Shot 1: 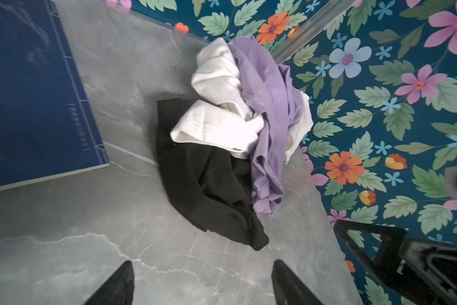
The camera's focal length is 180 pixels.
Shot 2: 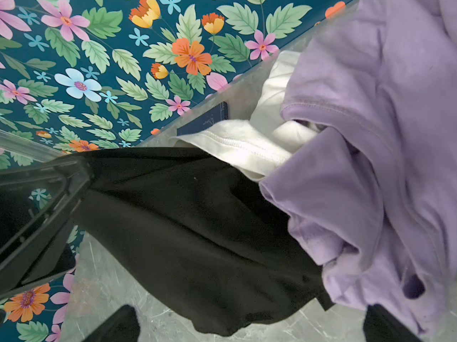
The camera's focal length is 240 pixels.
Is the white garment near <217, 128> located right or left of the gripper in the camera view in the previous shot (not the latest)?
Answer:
Right
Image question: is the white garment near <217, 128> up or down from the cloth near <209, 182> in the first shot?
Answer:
Up
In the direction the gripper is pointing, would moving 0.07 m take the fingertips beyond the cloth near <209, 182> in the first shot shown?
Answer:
No
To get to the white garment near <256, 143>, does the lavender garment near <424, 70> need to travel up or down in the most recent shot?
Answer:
Down
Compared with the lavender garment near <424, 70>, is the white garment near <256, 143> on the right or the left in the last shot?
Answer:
Left
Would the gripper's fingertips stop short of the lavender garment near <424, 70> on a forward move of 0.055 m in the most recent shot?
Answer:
Yes
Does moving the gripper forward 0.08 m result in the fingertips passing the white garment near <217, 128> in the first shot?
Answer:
No
